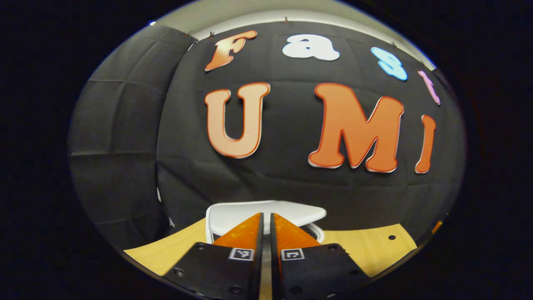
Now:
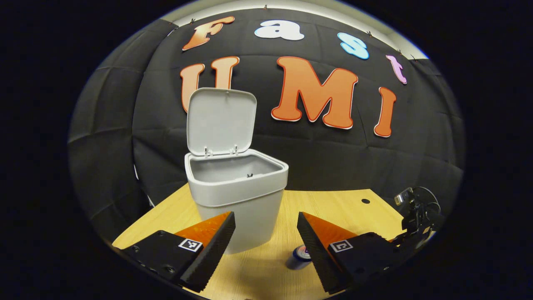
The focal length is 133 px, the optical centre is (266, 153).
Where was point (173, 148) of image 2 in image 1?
[199, 181]
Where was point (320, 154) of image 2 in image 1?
[357, 201]
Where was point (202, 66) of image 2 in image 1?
[228, 92]
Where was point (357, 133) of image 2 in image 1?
[399, 174]
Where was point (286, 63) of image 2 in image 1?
[326, 93]
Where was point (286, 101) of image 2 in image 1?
[326, 143]
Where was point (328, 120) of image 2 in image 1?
[372, 164]
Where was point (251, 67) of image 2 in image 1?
[284, 98]
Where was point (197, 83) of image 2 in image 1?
[223, 114]
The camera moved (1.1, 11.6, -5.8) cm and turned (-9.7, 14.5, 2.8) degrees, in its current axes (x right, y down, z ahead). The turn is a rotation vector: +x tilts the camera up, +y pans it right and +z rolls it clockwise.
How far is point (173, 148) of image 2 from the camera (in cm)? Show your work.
Match in image 1: (199, 181)
Lens distortion: too large to triangulate
Depth ≈ 57.9 cm
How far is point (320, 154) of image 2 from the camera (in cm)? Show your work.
Match in image 1: (357, 201)
Lens distortion: too large to triangulate
Depth ≈ 57.7 cm
